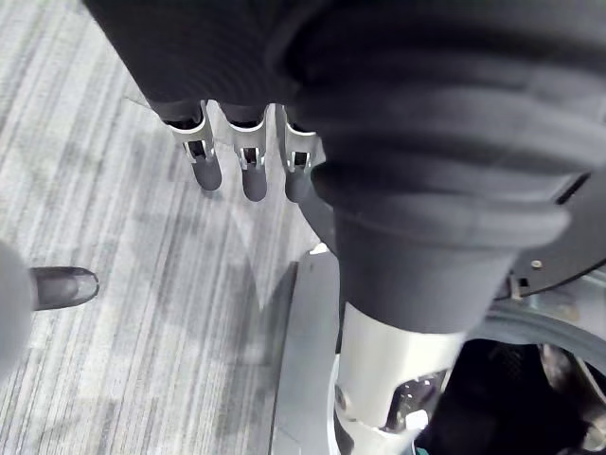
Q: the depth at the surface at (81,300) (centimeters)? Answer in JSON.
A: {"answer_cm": 46.9}
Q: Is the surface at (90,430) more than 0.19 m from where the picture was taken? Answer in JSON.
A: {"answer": true}
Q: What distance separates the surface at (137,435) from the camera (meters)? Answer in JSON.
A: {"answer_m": 0.485}
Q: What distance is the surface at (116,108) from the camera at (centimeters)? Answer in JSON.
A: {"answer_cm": 52.8}
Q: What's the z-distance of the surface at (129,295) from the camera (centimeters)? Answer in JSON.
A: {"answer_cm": 50.4}
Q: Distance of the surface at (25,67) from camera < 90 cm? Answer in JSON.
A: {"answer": true}
